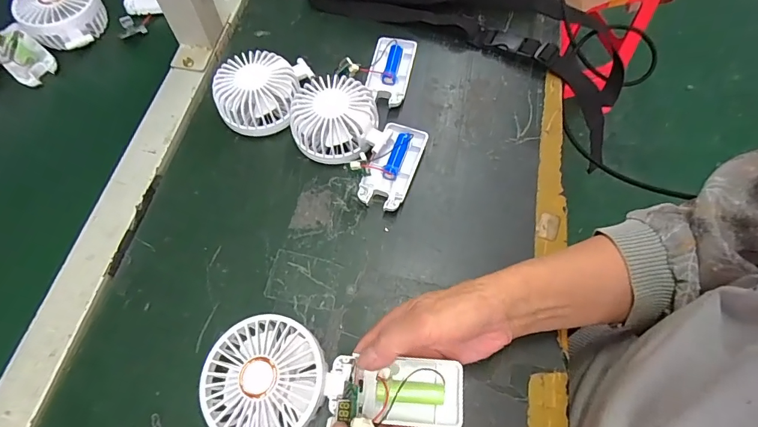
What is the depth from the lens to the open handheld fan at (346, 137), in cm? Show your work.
Opposite edges: (295, 93), (411, 182)
True size across the line of sight ≈ 14.5 cm
Size in pixels = √((411 − 295)² + (182 − 93)²) = 146 px
Focal length ≈ 410 px
Distance = focal length × true size ÷ size in pixels = 410 × 14.5 ÷ 146 = 40.7 cm
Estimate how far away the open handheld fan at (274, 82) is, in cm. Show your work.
Opposite edges: (212, 93), (410, 75)
True size across the line of sight ≈ 21.3 cm
Size in pixels = √((410 − 212)² + (93 − 75)²) = 199 px
Distance = focal length × true size ÷ size in pixels = 410 × 21.3 ÷ 199 = 43.9 cm
